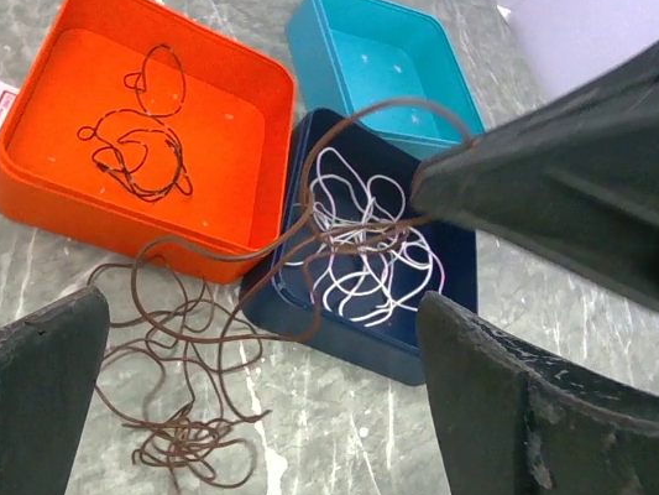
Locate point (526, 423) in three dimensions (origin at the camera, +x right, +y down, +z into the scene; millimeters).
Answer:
(30, 28, 87)

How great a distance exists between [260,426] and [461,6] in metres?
0.704

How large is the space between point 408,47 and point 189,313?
44.7cm

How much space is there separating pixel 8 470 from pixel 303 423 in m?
0.308

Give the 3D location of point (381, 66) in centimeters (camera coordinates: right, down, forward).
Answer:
(5.9, -21.0, 62.1)

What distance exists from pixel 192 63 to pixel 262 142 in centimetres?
9.0

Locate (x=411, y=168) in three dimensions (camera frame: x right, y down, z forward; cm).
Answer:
(7.3, -7.2, 49.4)

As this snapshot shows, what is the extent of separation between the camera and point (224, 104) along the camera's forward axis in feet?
1.516

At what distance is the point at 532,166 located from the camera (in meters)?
0.149

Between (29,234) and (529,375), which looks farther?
(29,234)

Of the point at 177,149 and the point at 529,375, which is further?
the point at 177,149

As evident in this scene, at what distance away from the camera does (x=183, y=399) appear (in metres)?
0.343

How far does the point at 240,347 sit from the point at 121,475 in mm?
114

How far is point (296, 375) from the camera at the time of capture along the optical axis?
1.302 ft

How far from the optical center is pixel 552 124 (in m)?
0.148

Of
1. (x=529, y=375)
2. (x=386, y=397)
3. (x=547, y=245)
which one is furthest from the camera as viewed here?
(x=386, y=397)

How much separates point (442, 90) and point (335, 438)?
41.2 centimetres

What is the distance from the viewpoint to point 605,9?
2.677 ft

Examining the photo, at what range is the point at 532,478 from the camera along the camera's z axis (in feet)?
0.277

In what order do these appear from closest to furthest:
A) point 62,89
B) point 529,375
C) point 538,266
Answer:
point 529,375
point 62,89
point 538,266

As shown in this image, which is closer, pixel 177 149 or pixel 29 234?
pixel 29 234

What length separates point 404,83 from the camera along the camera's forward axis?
2.081 ft

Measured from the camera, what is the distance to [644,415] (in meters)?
0.070
